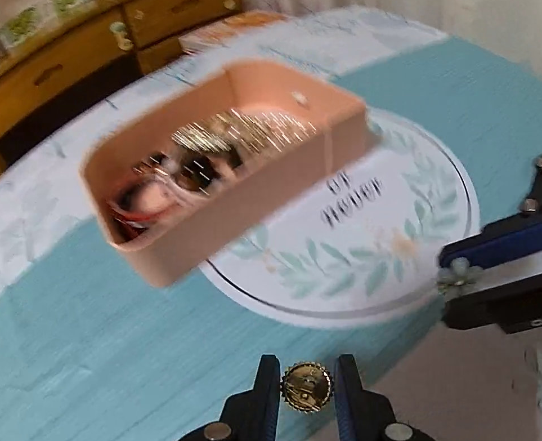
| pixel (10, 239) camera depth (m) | 0.271 |
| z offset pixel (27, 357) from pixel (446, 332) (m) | 0.030 |
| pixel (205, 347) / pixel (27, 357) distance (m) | 0.144 |
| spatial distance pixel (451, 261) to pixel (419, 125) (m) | 0.174 |
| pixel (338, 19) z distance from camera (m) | 0.458 |
